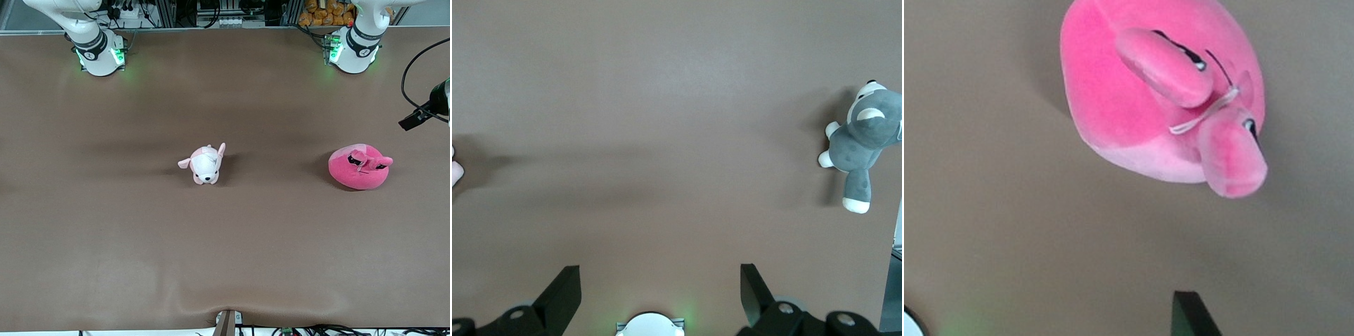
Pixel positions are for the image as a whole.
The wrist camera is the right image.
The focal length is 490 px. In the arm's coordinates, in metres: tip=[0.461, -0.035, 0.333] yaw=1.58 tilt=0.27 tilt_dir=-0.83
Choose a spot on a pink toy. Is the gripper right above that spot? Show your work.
Pink toy: pixel (1156, 81)
Spot straight below the gripper: (1102, 146)
Offset right in the picture ≈ 0.039 m
Offset up in the picture ≈ 0.061 m
Picture right, in the arm's axes = (cos(yaw), sin(yaw)) = (cos(1.58), sin(1.58)) = (-0.009, 1.000)
Picture up, in the arm's axes = (-sin(yaw), cos(yaw)) = (-1.000, -0.009)
Move = offset right × picture right + offset up × picture up = 0.039 × (-0.009, 1.000) + 0.061 × (-1.000, -0.009) = (-0.061, 0.038) m
Target = tip + move = (0.461, -0.035) + (-0.061, 0.038) = (0.400, 0.003) m
Length of the move = √((-0.061)² + 0.038²) = 0.072 m
Lined up (within 0.02 m)? 0.072 ≥ 0.02, so no
